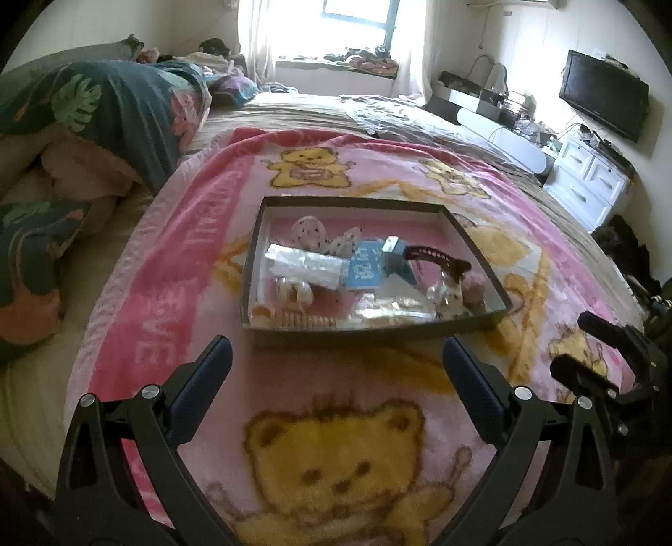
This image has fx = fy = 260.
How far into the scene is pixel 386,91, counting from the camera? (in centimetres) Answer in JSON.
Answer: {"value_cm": 239.0}
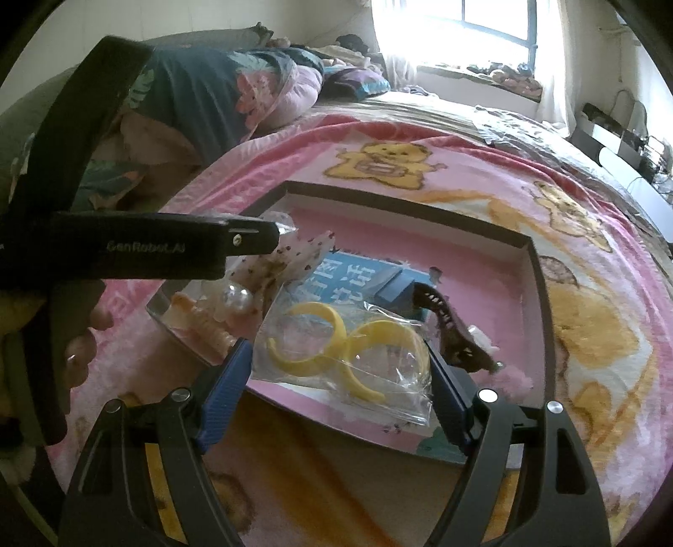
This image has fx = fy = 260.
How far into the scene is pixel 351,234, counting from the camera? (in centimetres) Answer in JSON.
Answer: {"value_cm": 27.8}
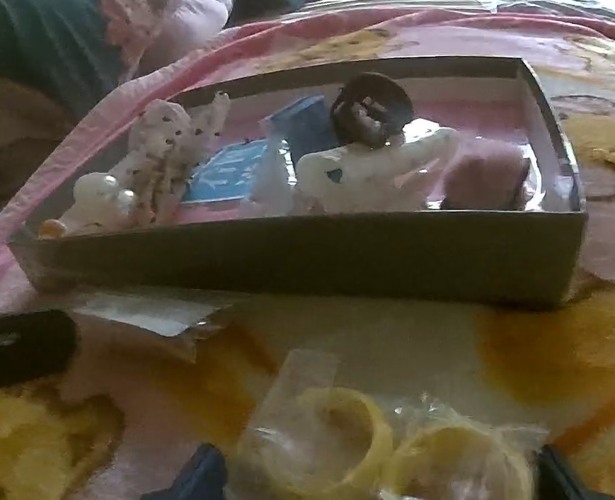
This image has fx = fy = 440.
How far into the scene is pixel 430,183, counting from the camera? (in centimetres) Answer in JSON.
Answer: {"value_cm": 17.9}
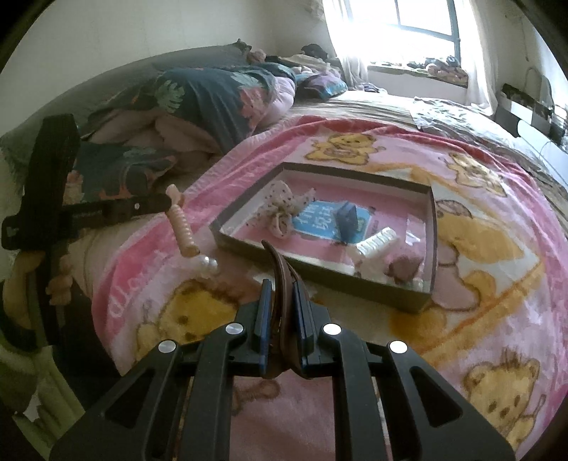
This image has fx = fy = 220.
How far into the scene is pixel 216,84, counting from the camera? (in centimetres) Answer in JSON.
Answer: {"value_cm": 48.0}
